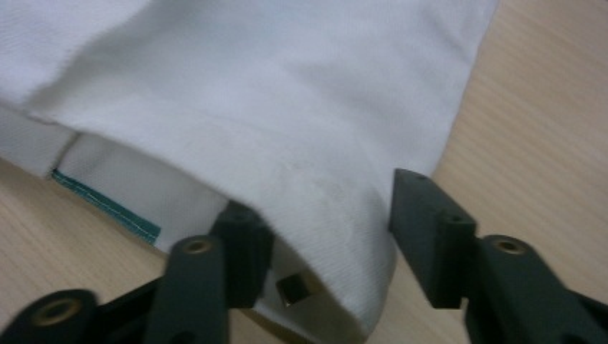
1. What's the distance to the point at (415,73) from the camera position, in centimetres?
17.8 centimetres or so.
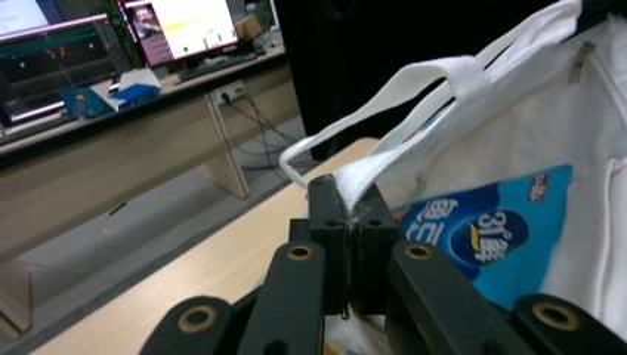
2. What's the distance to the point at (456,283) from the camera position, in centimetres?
6.1 centimetres or so.
